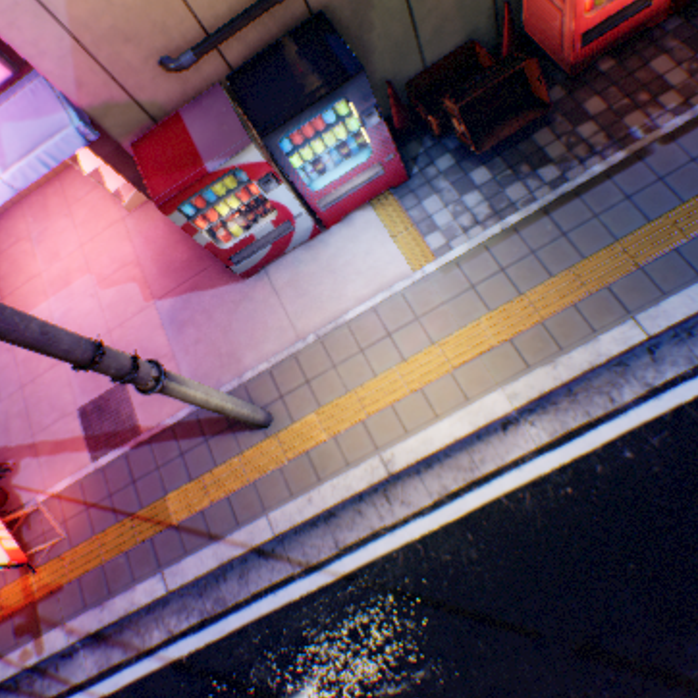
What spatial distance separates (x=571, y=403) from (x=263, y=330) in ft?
10.9

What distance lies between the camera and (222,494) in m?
6.90

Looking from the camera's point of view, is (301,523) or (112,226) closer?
(301,523)

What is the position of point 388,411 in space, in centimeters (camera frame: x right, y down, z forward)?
(37, 62, 666)

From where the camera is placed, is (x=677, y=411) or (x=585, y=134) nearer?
(x=677, y=411)

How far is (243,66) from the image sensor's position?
5.66m

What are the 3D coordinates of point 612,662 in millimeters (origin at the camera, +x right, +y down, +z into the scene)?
(2151, 2592, 5904)

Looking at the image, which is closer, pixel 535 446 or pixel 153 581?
pixel 535 446

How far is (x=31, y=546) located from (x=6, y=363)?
2522 mm

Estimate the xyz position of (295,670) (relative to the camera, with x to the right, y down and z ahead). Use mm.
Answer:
(-584, 3154, 6517)

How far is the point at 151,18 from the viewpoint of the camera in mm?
4814

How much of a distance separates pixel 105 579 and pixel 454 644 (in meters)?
3.81

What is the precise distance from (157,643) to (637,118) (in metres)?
7.62

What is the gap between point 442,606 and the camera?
6.32m

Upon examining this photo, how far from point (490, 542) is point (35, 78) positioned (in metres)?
6.14

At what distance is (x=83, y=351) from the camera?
3.87 metres

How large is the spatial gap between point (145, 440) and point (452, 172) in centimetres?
480

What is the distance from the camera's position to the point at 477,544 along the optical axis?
20.9 ft

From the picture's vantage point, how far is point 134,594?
6913 millimetres

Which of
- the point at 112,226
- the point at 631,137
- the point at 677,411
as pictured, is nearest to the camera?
the point at 677,411

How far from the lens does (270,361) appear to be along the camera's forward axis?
714 centimetres

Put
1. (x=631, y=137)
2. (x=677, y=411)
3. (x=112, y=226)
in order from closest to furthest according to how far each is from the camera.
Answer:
1. (x=677, y=411)
2. (x=631, y=137)
3. (x=112, y=226)

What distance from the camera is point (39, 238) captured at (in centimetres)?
862
